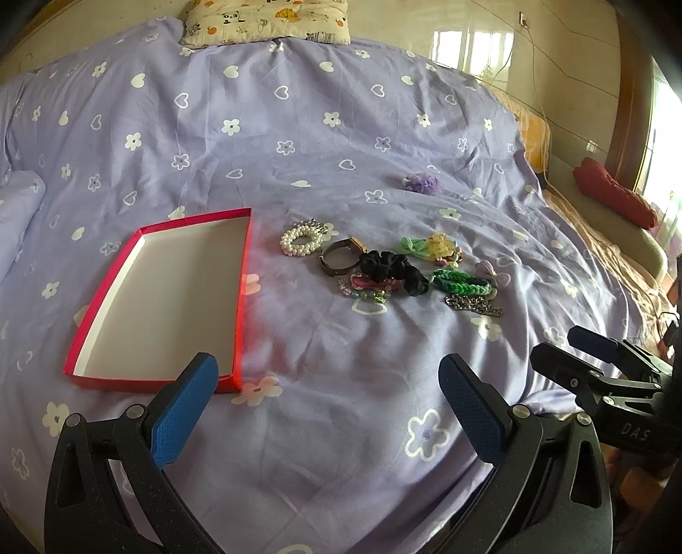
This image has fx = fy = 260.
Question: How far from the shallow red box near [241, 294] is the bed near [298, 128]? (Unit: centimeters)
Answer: The Euclidean distance from the bed near [298, 128] to the shallow red box near [241, 294] measures 48.2 cm.

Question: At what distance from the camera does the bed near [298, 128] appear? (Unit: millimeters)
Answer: Seen from the camera, the bed near [298, 128] lies at a depth of 549 mm.

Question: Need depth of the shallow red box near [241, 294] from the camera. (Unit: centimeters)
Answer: In this image, the depth of the shallow red box near [241, 294] is roughly 24.6 cm.

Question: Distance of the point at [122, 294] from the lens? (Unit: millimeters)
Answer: From the viewpoint of this photo, the point at [122, 294] is 279 mm away.

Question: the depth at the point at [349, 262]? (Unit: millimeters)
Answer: From the lens, the point at [349, 262] is about 332 mm away.

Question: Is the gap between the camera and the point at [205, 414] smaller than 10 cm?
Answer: No

